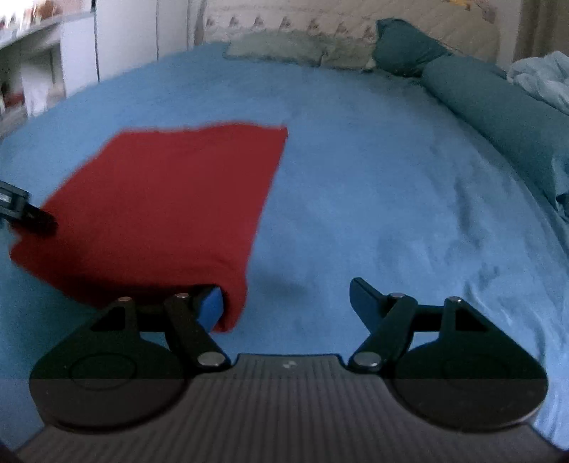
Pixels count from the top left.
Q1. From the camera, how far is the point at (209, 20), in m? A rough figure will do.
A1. It's 1.12 m away.

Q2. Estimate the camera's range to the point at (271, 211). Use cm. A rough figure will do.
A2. Roughly 23 cm.

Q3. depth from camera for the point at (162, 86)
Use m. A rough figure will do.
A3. About 0.55 m from the camera.

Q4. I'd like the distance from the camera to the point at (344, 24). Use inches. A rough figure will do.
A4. It's about 42 in away.

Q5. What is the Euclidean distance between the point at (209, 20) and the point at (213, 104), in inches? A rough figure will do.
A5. approx 47 in

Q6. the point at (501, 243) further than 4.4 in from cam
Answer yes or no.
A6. Yes

